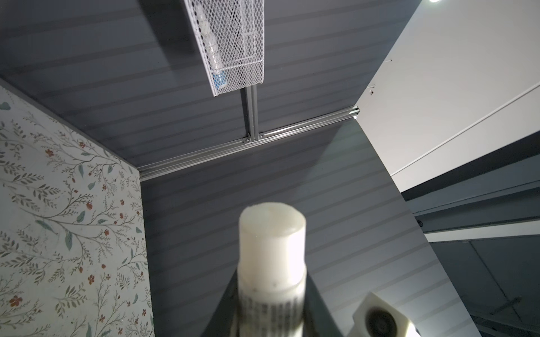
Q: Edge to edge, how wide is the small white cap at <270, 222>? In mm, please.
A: 23 millimeters.
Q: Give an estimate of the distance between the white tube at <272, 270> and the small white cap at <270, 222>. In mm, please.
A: 14 millimeters.
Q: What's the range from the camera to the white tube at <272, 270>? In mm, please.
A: 62 millimeters.
